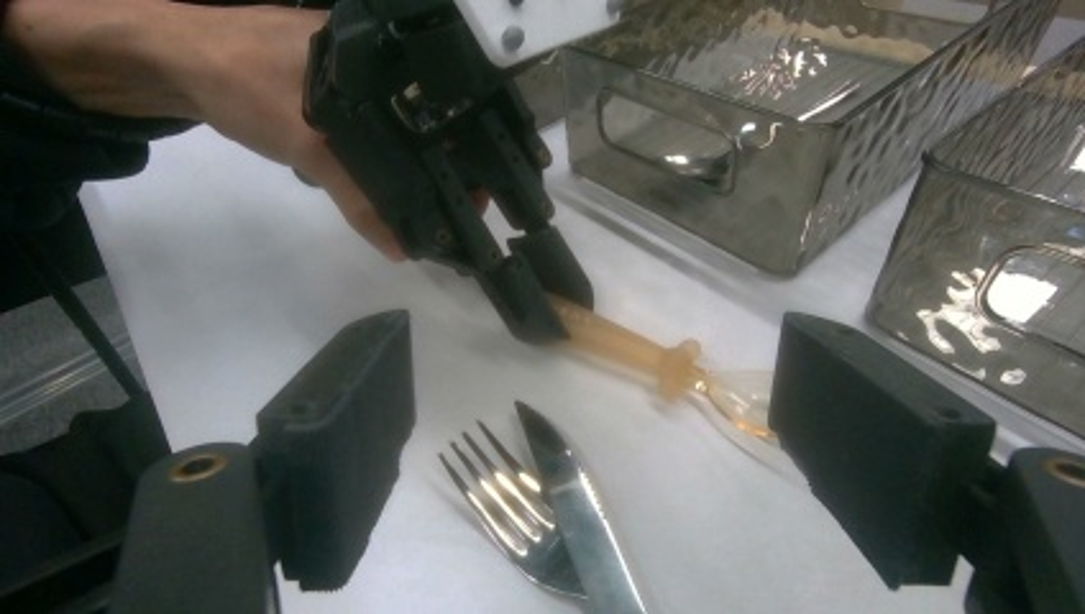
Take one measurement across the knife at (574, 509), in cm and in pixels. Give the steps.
True size ≈ 1.5 cm
Edges: (555, 518), (597, 500)
Size in pixels = √((597 - 555)² + (518 - 500)²) = 46 px
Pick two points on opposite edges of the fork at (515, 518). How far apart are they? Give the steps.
True size ≈ 2.0 cm
Edges: (489, 536), (540, 502)
Size in pixels = √((540 - 489)² + (536 - 502)²) = 61 px
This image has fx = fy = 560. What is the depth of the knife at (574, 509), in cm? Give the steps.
Depth = focal length × true size / size in pixels = 560 × 1.5 / 46 = 18.3 cm
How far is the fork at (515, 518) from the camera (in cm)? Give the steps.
Depth = focal length × true size / size in pixels = 560 × 2.0 / 61 = 18.4 cm
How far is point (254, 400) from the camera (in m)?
0.235
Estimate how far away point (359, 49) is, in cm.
16.8
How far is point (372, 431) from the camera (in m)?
0.081
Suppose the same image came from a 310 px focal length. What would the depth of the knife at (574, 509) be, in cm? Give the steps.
Depth = focal length × true size / size in pixels = 310 × 1.5 / 46 = 10.1 cm
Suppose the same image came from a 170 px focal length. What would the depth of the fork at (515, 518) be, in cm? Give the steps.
Depth = focal length × true size / size in pixels = 170 × 2.0 / 61 = 5.6 cm
